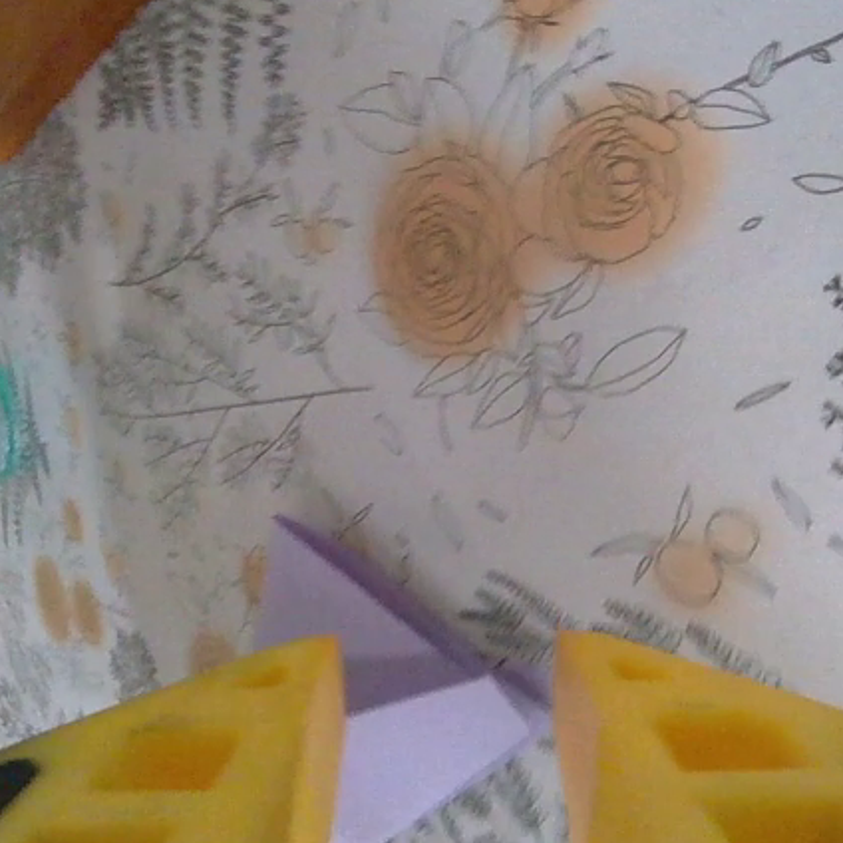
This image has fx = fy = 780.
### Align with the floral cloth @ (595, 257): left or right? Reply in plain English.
To line up with the floral cloth @ (595, 257), the gripper must shift right.

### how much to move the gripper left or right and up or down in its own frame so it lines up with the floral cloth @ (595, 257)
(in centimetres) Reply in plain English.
The alignment correction needed for the floral cloth @ (595, 257) in the tool frame is 2.7 cm right and 3.3 cm up.

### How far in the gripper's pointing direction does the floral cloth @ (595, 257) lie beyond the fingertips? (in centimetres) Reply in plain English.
The approach depth from the fingertips to the floral cloth @ (595, 257) is about 6.3 cm.

